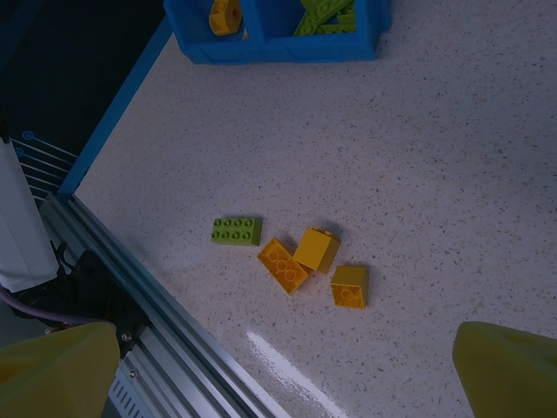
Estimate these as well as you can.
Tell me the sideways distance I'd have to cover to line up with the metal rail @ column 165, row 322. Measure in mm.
160 millimetres to the left
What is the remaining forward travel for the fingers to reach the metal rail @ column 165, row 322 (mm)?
284 millimetres
